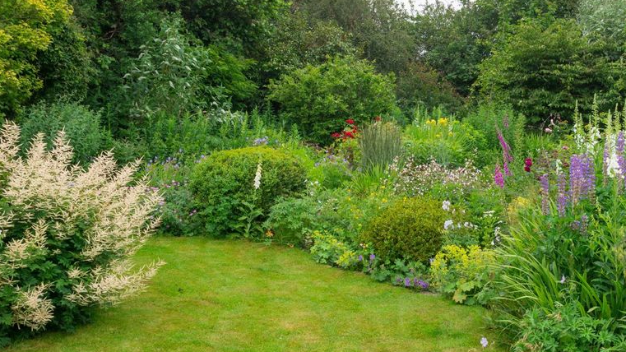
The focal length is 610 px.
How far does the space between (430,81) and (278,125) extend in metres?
6.07

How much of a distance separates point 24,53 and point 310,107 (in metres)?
6.14

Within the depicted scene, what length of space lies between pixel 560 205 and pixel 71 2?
11138 mm

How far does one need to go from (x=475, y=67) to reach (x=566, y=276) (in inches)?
560

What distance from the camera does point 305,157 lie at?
31.0 feet

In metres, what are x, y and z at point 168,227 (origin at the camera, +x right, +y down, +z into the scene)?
(-1.76, 0.63, 7.77)

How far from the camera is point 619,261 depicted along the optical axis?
3428 millimetres

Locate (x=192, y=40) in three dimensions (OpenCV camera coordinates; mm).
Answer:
(-2752, -3125, 14477)

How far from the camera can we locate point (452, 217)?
19.4ft

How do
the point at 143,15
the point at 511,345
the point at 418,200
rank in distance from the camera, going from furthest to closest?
the point at 143,15 → the point at 418,200 → the point at 511,345

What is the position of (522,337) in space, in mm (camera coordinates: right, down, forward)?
(1249, 963, 3549)

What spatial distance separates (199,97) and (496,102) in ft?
21.2

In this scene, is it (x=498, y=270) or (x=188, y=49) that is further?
(x=188, y=49)

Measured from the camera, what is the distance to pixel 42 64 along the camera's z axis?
36.7ft

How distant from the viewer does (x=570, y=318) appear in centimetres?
340

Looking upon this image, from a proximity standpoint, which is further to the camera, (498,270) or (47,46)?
(47,46)

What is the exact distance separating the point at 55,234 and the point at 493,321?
10.0 feet

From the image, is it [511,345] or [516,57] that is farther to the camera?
[516,57]

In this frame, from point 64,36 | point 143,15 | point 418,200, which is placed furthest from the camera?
point 143,15

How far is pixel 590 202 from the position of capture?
3849mm

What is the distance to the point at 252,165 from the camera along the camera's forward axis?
25.4 ft

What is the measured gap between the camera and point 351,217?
22.4 feet

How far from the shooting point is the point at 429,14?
72.5 feet
